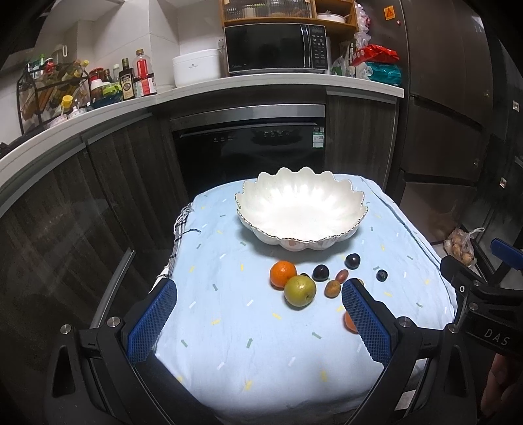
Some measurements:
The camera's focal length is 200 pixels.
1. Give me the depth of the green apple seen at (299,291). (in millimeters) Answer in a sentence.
Looking through the camera, the green apple seen at (299,291) is about 266mm away.
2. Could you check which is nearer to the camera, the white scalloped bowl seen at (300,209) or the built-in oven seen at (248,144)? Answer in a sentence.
Weighing the white scalloped bowl seen at (300,209) against the built-in oven seen at (248,144) for camera distance, the nearer is the white scalloped bowl.
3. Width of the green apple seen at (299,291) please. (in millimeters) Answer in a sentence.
From the image, the width of the green apple seen at (299,291) is estimated at 47mm.
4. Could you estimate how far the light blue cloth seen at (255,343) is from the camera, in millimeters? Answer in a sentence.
Looking through the camera, the light blue cloth seen at (255,343) is about 243mm away.
